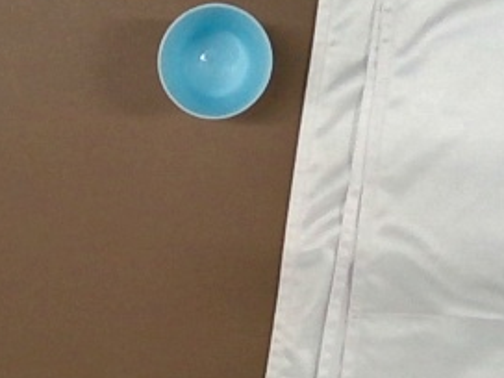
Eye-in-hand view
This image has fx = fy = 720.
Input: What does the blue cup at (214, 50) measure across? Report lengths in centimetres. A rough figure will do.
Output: 8 centimetres
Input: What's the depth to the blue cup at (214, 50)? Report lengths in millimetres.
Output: 560 millimetres
